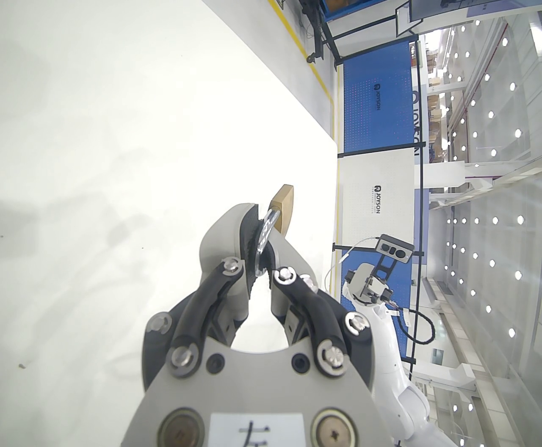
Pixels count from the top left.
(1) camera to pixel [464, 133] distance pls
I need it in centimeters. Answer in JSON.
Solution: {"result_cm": 373.2}
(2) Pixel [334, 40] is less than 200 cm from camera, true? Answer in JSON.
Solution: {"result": false}
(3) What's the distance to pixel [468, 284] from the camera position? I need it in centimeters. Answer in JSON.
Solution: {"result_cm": 396.7}
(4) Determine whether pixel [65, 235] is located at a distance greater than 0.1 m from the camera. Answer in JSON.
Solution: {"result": true}
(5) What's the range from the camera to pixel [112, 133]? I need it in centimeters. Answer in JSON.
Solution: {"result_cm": 15.7}
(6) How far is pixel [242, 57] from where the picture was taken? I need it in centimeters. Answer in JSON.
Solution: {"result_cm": 27.7}
